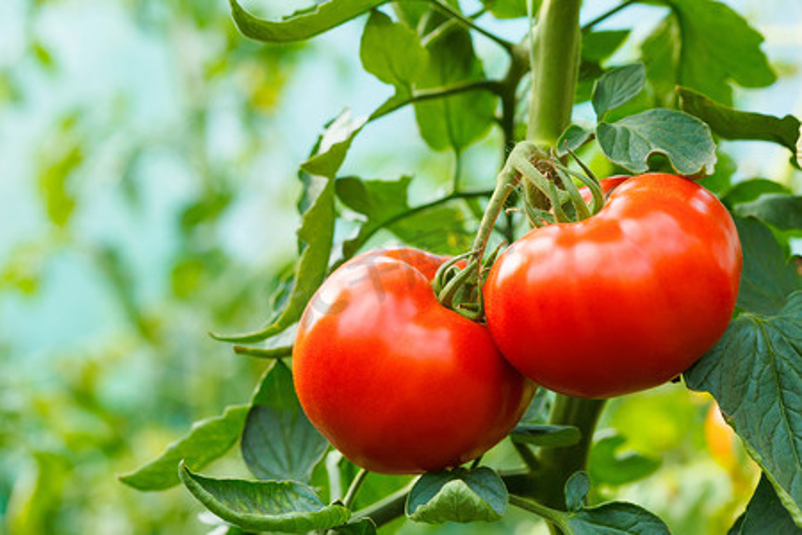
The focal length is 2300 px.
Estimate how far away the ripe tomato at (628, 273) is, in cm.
61.4
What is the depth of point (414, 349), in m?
0.635
